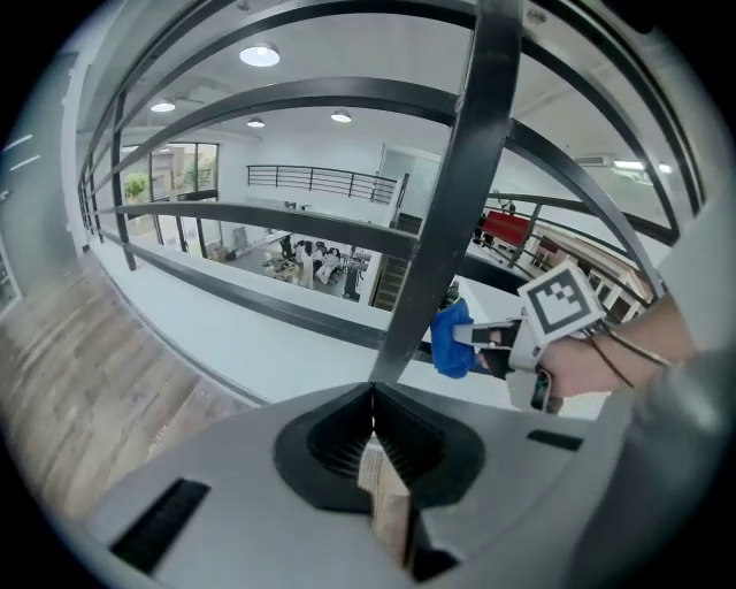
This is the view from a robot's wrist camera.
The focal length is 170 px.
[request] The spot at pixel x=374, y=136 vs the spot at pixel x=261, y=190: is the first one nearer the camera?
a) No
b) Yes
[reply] b) Yes
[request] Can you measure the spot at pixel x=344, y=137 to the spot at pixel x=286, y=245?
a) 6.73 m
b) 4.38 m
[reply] b) 4.38 m
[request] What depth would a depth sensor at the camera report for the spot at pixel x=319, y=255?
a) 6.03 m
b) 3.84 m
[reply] a) 6.03 m
